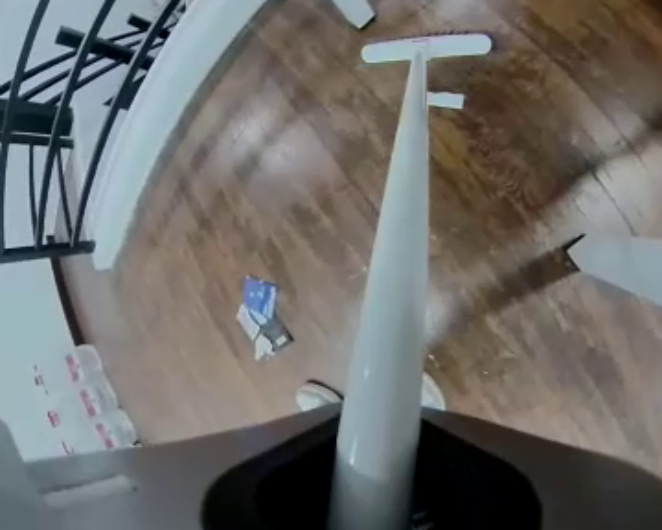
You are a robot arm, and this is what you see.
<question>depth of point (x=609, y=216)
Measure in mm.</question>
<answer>361mm</answer>
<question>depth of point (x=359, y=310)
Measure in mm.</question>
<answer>658mm</answer>
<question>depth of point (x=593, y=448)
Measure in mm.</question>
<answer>402mm</answer>
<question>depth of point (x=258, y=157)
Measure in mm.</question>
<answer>760mm</answer>
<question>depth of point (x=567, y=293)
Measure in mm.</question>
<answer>421mm</answer>
